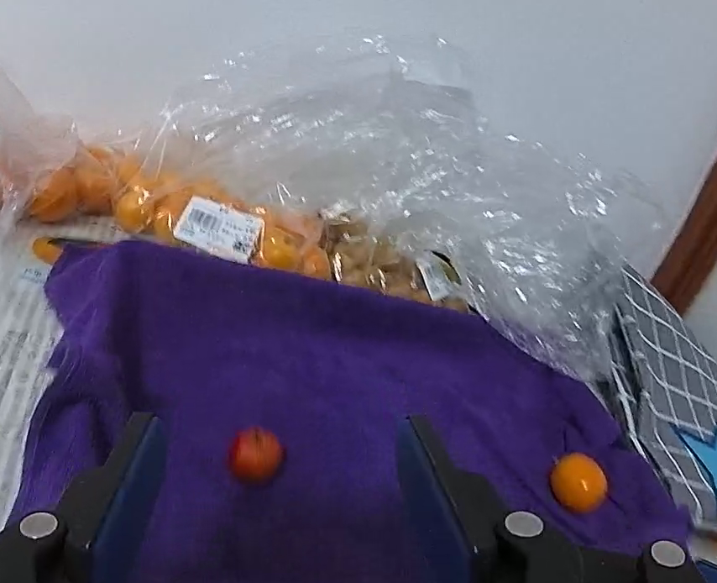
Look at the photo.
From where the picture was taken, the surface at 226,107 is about 0.388 m away.
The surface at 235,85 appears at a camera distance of 0.386 m.
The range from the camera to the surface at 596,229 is 0.340 m.
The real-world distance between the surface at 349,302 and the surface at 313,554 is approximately 0.176 m.
